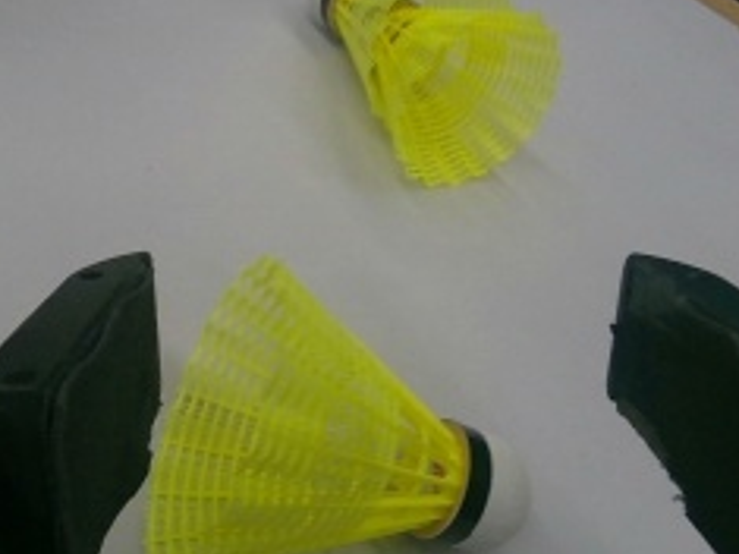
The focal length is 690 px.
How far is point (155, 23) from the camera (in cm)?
26.6
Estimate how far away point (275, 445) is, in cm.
12.1
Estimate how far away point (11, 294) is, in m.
0.177
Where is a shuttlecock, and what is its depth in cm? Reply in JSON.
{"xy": [309, 464], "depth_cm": 12.2}
